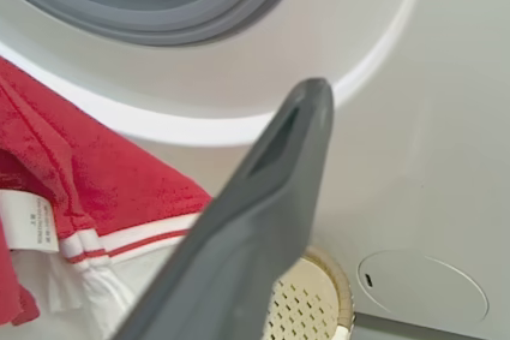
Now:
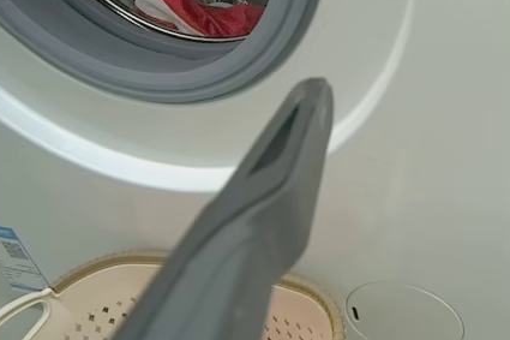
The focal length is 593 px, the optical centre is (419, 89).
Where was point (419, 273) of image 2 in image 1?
[438, 243]
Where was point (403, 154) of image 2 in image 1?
[420, 112]
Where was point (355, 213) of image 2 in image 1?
[366, 176]
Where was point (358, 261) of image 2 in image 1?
[369, 227]
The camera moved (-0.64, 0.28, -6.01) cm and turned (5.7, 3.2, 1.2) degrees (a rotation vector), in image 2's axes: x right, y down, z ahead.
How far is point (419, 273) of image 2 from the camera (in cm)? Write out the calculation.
In image 1: (438, 243)
Lens distortion: small
Corrected for the turn = (438, 243) rotated by (-5.7, -3.2, -1.2) degrees = (409, 308)
Parallax in y = 308 − 273 = 35 px
Pixels from centre = 308 − 89 = 219 px
Depth = (focal length × move down − pixels from centre × move ahead) ÷ parallax = (593 × 0.28 − 219 × (-6.01)) ÷ 35 = (166.04 − (-1316.19)) ÷ 35 = 1482.23 ÷ 35 = 42.3 cm
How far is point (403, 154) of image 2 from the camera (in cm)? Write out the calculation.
In image 1: (420, 112)
Lens distortion: small
Corrected for the turn = (420, 112) rotated by (-5.7, -3.2, -1.2) degrees = (388, 172)
Parallax in y = 172 − 154 = 18 px
Pixels from centre = 172 − 89 = 83 px
Depth = (focal length × move down − pixels from centre × move ahead) ÷ parallax = (593 × 0.28 − 83 × (-6.01)) ÷ 18 = (166.04 − (-498.83)) ÷ 18 = 664.87 ÷ 18 = 36.9 cm
